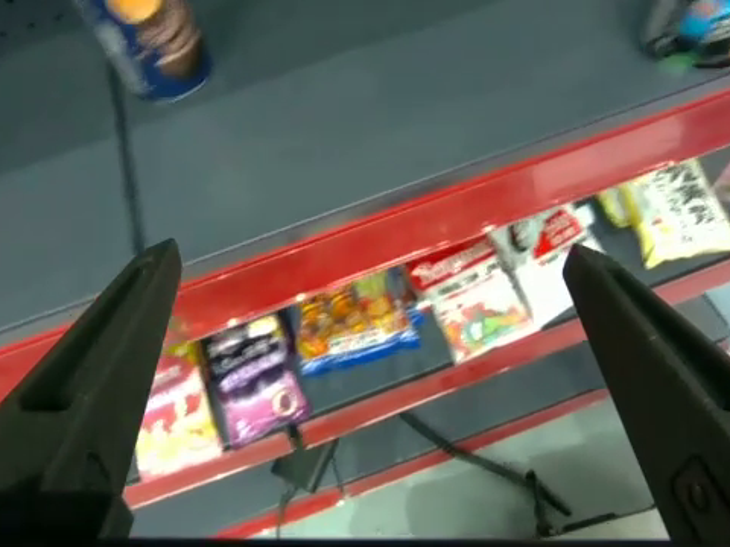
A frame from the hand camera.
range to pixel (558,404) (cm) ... 102.2
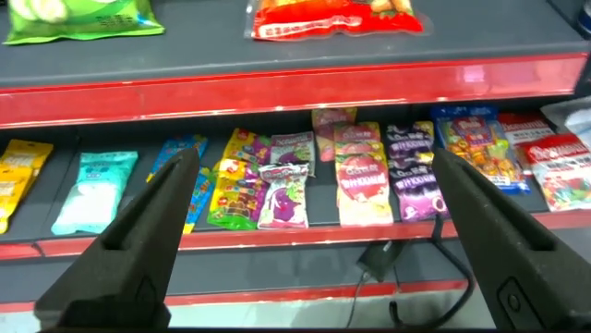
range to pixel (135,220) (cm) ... 8.9
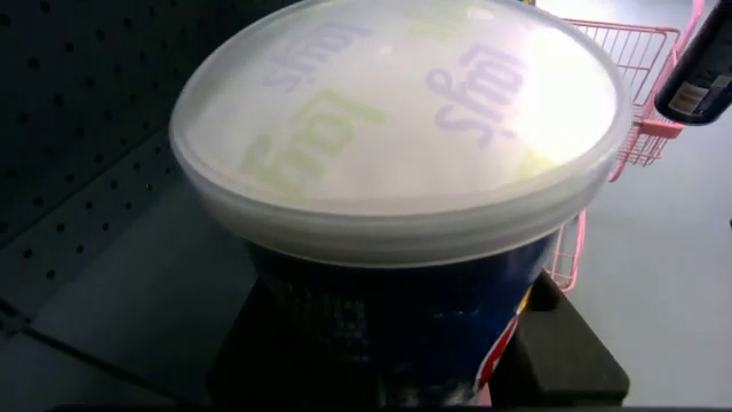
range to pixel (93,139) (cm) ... 29.0
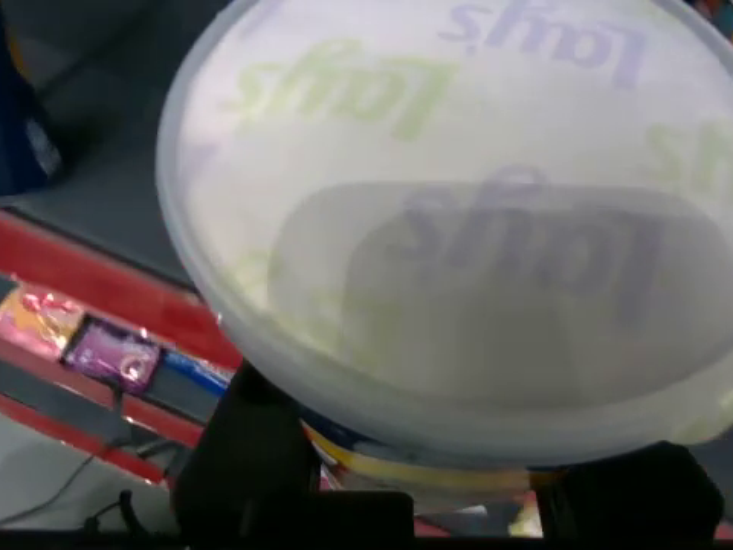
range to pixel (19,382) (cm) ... 103.3
